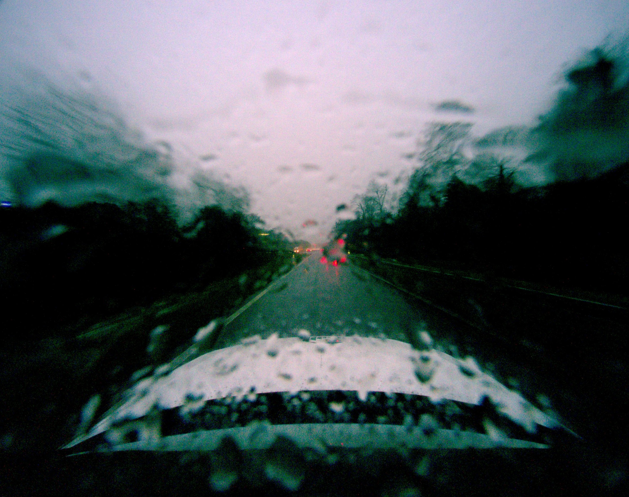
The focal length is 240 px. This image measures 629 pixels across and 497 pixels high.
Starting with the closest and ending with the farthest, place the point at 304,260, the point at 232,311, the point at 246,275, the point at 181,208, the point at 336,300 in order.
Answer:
the point at 232,311, the point at 336,300, the point at 181,208, the point at 246,275, the point at 304,260

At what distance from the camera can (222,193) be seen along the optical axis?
58.4ft

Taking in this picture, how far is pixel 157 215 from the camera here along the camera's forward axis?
11120 millimetres

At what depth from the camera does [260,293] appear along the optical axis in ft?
26.5

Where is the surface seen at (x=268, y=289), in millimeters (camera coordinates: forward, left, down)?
(8911, 1928, 1598)

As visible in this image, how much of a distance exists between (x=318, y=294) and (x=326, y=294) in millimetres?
338

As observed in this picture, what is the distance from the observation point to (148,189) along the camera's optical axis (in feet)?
34.9

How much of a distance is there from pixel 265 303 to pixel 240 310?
90 centimetres

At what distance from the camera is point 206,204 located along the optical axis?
16709 millimetres

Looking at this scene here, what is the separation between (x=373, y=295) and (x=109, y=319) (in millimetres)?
7023

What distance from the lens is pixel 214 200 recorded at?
16.9 metres

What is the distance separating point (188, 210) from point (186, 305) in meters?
9.64

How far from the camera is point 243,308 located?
6200 mm

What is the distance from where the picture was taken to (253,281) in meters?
11.6

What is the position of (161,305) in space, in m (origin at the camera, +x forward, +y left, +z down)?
(7.00, 4.68, 1.71)

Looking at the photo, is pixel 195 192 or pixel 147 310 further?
pixel 195 192

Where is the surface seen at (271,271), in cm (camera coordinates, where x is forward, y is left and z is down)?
(1603, 321, 167)

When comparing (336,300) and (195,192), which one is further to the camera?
(195,192)

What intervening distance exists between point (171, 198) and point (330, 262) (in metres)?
18.6

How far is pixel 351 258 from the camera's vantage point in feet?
98.9

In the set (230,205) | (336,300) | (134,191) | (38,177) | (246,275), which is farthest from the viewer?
(230,205)

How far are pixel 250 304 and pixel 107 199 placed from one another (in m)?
7.97

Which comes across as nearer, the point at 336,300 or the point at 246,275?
the point at 336,300
